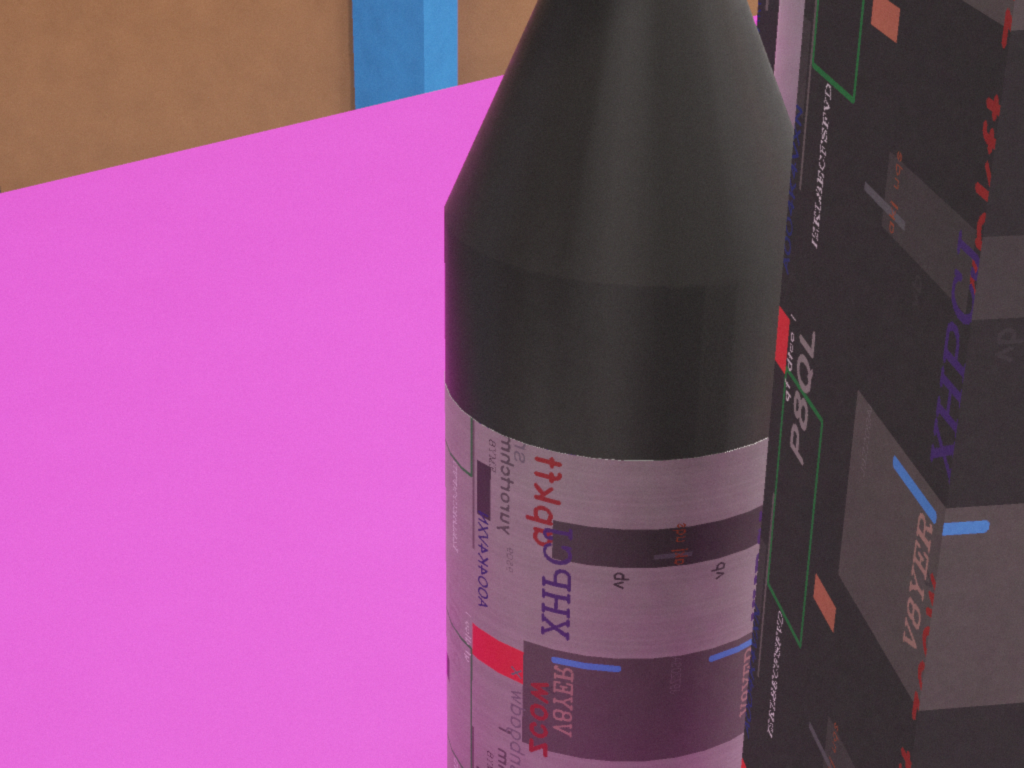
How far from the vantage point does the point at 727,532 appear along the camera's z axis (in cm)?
34.1

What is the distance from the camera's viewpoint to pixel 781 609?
22.3 centimetres

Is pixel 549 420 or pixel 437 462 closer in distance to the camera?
pixel 549 420

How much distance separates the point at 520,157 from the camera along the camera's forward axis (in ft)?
1.058

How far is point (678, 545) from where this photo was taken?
1.110 ft

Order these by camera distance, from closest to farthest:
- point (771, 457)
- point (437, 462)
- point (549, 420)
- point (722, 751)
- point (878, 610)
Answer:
point (878, 610) → point (771, 457) → point (549, 420) → point (722, 751) → point (437, 462)

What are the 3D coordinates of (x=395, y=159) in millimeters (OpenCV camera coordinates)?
(-64, -124, 965)

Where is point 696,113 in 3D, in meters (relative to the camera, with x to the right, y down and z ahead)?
(0.033, -0.049, 0.314)

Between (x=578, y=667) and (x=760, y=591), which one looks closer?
(x=760, y=591)

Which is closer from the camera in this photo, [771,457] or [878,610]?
[878,610]

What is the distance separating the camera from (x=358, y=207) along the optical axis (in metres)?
0.894

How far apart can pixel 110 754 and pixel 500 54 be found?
95.71 inches

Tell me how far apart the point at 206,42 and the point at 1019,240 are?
2.768 metres

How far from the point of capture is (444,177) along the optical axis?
0.938 meters

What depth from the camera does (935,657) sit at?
0.173m

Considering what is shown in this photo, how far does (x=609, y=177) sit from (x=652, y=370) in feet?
0.120

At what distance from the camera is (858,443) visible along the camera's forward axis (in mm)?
190

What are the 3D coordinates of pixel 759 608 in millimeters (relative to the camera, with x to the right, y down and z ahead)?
(33, 30, 233)

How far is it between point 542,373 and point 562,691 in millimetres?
70

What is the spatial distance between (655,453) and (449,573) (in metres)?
0.066

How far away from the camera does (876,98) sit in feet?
0.586

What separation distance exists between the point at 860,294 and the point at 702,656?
0.177 m

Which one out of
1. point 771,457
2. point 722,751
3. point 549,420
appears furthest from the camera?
point 722,751
